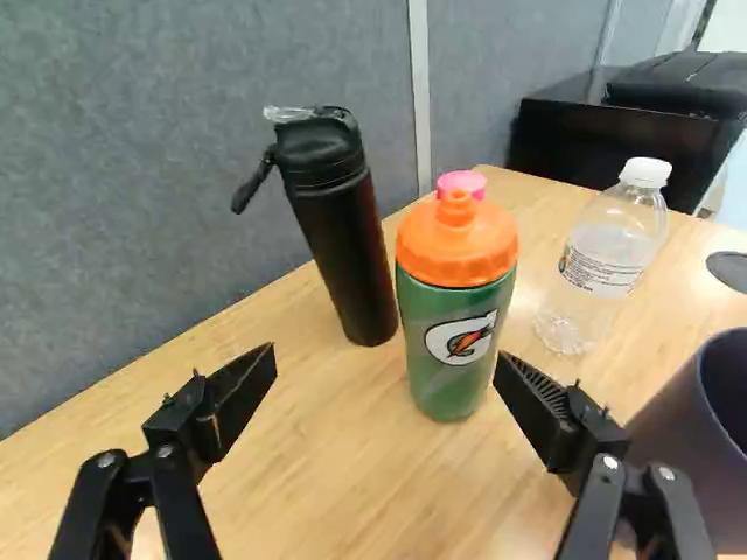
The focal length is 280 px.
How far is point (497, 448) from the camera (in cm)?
25.6
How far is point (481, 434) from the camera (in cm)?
26.6
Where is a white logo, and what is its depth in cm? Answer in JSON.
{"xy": [461, 338], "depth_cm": 17.4}
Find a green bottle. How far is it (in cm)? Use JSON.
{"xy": [449, 391], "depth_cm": 22.9}
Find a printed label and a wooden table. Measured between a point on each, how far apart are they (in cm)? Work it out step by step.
Printed label: at (598, 274), depth: about 23.4 cm
Wooden table: at (316, 468), depth: about 26.3 cm
Offset in the image plane: about 30.6 cm
Depth offset = 26.3 - 23.4 = 2.9 cm
Straight-line distance = sqrt(offset in the image plane^2 + depth offset^2) = sqrt(30.6^2 + 2.9^2) = 30.7 cm
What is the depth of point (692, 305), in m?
0.334
